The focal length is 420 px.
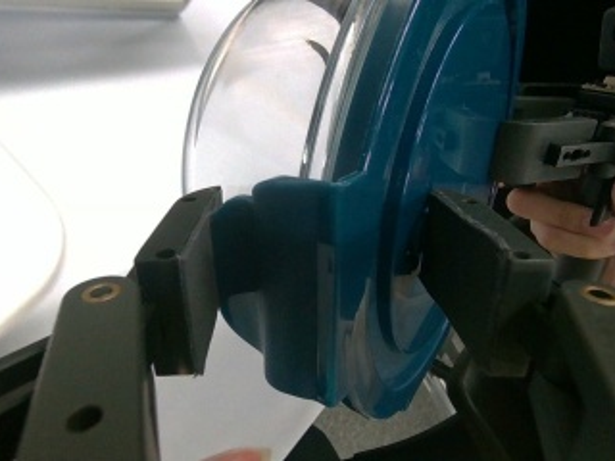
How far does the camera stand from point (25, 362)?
7.0cm

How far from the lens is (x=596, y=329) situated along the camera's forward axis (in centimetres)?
6.3

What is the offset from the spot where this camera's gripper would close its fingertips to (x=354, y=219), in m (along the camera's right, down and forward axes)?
(0.003, -0.004, -0.023)

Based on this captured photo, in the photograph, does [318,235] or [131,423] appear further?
[318,235]

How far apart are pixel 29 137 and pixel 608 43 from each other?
1.001ft

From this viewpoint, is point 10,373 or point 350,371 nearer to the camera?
point 10,373

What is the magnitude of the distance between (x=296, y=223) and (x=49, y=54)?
0.230 m

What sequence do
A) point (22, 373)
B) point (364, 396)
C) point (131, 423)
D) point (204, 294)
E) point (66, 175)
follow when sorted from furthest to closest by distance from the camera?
point (66, 175) > point (364, 396) > point (204, 294) > point (22, 373) > point (131, 423)

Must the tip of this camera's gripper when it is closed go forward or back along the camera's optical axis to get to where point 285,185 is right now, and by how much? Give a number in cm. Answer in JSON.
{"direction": "back", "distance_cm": 2.6}

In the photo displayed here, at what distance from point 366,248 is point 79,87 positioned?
8.82 inches

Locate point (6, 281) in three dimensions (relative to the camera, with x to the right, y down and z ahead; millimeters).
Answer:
(-95, 16, 129)

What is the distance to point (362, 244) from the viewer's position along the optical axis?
0.305ft

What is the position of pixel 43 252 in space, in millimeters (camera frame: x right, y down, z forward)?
(-90, 8, 139)

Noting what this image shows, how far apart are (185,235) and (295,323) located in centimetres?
3.1

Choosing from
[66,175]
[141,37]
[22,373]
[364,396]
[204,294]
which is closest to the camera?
[22,373]

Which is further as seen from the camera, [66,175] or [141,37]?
[141,37]

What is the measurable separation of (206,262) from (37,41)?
0.731 ft

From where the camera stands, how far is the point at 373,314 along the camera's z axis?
0.345 ft

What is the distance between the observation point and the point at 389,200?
9.7 centimetres

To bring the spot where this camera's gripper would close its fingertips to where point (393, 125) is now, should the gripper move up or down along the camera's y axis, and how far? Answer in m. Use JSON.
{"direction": "up", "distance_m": 0.025}

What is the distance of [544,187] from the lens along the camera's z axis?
23.6 centimetres

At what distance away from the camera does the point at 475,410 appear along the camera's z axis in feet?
1.115

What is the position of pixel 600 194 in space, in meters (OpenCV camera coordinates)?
(0.136, -0.017, 0.196)

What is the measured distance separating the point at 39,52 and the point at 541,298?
272mm

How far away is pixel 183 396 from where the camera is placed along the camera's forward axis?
218mm

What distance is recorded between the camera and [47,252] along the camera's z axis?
140mm

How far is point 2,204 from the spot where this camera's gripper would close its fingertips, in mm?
112
